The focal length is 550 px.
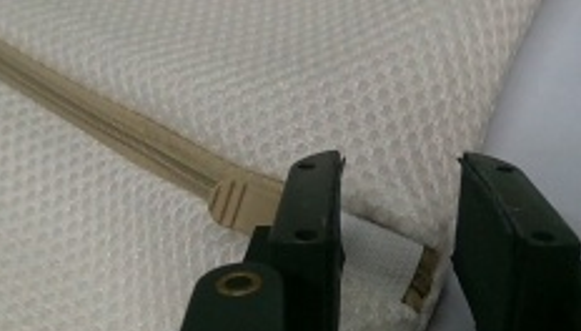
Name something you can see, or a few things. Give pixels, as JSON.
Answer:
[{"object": "mesh bag", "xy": [199, 38]}]

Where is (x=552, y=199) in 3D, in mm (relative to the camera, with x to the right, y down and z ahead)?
(60, 8, 118)

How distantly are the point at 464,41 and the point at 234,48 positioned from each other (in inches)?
2.53

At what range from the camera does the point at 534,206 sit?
76mm

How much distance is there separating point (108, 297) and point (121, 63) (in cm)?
6.7

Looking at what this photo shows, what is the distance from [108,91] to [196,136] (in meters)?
0.04

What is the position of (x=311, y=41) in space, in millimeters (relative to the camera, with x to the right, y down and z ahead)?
(6, -32, 141)

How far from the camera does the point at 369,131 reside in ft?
0.35

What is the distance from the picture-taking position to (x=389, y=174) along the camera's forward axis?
0.10 m

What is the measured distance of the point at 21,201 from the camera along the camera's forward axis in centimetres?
14.3

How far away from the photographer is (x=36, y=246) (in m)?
0.13

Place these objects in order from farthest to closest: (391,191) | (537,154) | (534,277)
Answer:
(537,154), (391,191), (534,277)

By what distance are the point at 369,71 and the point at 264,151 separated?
2.8cm

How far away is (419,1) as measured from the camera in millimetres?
140

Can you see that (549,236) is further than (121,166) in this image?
No

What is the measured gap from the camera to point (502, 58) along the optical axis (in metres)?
0.13

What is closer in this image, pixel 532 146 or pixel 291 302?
pixel 291 302

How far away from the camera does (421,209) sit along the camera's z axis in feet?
0.33
